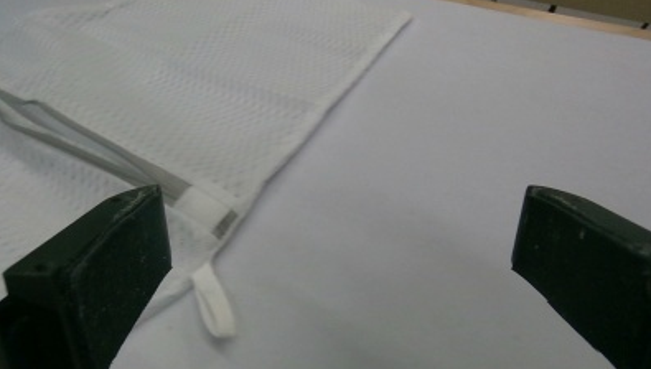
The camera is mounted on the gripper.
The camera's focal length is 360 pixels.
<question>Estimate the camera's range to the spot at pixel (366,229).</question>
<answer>184 millimetres</answer>
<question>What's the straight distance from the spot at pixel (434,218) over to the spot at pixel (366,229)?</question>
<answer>37 millimetres</answer>
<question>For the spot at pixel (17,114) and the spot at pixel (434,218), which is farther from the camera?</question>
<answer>the spot at pixel (17,114)</answer>
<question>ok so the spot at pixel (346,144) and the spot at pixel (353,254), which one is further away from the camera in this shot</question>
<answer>the spot at pixel (346,144)</answer>
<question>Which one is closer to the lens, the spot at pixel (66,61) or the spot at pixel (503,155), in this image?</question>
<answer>the spot at pixel (503,155)</answer>
